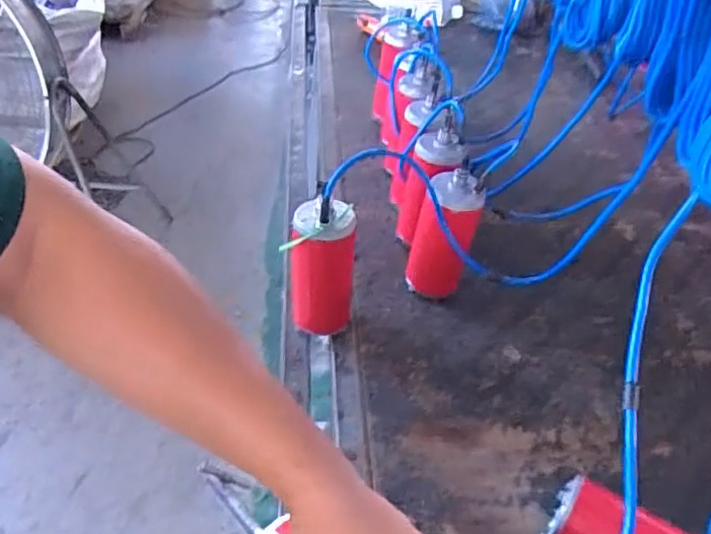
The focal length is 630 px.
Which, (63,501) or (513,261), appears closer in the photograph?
(513,261)

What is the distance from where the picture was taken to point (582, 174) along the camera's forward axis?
4.041 feet

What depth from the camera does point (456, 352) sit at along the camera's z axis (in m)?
0.83

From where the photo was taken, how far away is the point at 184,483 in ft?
4.81

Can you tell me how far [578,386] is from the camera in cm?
81.0

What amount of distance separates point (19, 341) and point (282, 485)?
1.66 meters

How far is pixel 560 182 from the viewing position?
3.891 ft

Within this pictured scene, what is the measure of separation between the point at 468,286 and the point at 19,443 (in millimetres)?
1172

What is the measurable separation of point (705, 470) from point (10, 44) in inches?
71.90

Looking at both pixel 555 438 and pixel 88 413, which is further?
pixel 88 413

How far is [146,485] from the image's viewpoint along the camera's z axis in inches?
57.18

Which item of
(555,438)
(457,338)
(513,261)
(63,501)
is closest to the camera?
(555,438)

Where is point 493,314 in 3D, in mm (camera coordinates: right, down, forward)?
(191, 66, 888)

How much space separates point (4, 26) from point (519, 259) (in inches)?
60.12

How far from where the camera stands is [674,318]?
890mm

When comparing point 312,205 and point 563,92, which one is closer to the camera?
point 312,205

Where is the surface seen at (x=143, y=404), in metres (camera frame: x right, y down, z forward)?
(-0.132, 0.086, 0.384)

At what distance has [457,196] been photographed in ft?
2.61

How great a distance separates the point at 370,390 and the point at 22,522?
1.01 meters

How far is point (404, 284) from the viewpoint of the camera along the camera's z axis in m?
0.91

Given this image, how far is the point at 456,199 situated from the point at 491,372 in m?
0.22

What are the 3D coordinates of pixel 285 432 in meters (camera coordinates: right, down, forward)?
(-0.042, 0.099, 0.375)

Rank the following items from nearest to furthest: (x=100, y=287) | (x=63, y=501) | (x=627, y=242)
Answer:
(x=100, y=287)
(x=627, y=242)
(x=63, y=501)
